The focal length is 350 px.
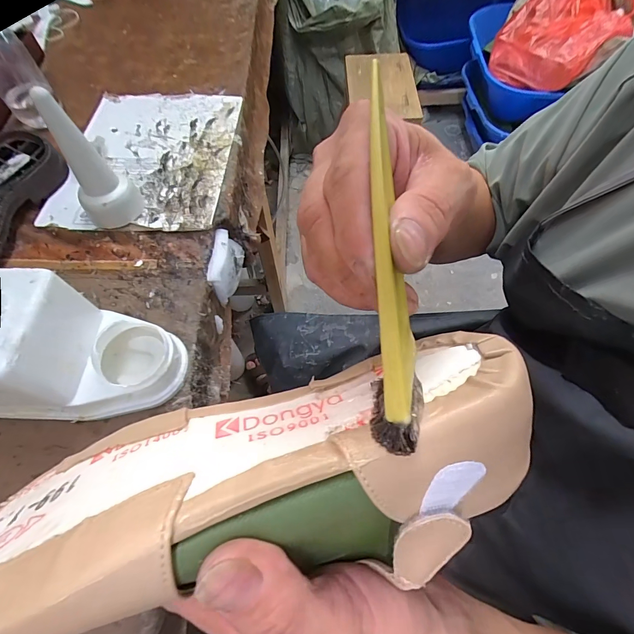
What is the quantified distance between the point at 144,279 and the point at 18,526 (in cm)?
33.9

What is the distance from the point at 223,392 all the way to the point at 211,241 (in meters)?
0.200

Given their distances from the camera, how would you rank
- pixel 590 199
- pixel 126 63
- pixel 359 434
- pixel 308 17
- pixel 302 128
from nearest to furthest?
pixel 359 434 < pixel 590 199 < pixel 126 63 < pixel 308 17 < pixel 302 128

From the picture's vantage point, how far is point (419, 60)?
1396 mm

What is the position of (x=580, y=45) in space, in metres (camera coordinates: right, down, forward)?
(0.714, -0.736, 0.955)

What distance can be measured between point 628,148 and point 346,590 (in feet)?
0.900

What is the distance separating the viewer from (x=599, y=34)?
93.1 centimetres

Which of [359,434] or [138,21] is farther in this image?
[138,21]

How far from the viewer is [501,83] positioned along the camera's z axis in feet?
3.679

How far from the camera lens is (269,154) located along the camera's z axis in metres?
1.430

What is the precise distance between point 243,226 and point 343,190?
17.59 inches

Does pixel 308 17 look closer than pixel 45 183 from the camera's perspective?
No

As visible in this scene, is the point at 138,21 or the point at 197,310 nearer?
the point at 197,310

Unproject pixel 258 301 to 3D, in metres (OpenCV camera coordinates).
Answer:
(-0.196, -0.051, 1.179)

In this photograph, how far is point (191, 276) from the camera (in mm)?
434

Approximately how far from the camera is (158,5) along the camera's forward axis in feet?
2.479

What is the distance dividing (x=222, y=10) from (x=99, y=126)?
424mm

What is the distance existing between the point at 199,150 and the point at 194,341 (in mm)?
311

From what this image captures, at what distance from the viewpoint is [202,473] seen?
0.389 feet

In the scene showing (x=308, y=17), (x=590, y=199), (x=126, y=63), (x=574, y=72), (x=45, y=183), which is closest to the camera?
(x=590, y=199)

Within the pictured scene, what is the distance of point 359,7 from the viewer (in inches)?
40.35

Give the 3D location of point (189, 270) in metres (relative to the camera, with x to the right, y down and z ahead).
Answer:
(-0.159, -0.057, 0.437)

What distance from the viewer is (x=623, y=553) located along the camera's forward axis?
19.2 centimetres
